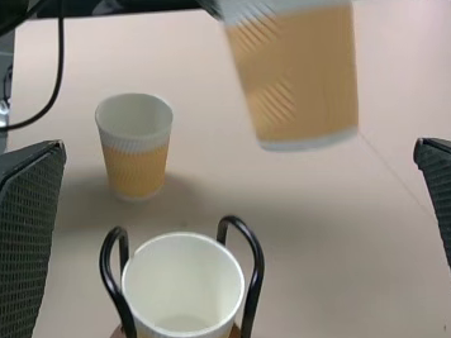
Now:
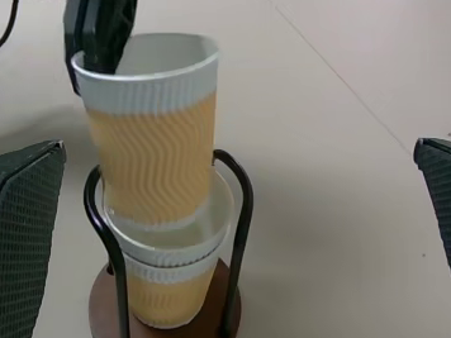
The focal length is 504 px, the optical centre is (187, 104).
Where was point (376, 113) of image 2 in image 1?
[401, 176]
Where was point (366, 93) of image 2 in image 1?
[391, 154]
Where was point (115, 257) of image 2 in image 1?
[127, 320]
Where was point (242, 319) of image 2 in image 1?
out of view
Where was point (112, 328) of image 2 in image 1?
out of view
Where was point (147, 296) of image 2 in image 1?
out of view
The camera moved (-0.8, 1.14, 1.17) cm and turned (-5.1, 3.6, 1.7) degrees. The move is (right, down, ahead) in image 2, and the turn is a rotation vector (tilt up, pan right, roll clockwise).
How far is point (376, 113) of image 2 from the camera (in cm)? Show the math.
Match in image 1: (401, 176)
Lens distortion: small
Corrected for the turn = (401, 176) rotated by (5.1, -3.6, -1.7) degrees = (364, 124)
Parallax in x = 364 − 376 = -12 px
Pixels from centre = 364 − 187 = 177 px
Depth = (focal length × move right − pixels from centre × move ahead) / parallax = (504 × (-0.8) − 177 × 1.17) / (-12) = (-403.2 − 207.09) / (-12) = -610.29 / (-12) = 50.9 cm
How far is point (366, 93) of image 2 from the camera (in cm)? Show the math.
Match in image 1: (391, 154)
Lens distortion: small
Corrected for the turn = (391, 154) rotated by (5.1, -3.6, -1.7) degrees = (355, 103)
Parallax in x = 355 − 366 = -11 px
Pixels from centre = 355 − 187 = 168 px
Depth = (focal length × move right − pixels from centre × move ahead) / parallax = (504 × (-0.8) − 168 × 1.17) / (-11) = (-403.2 − 196.56) / (-11) = -599.76 / (-11) = 54.5 cm
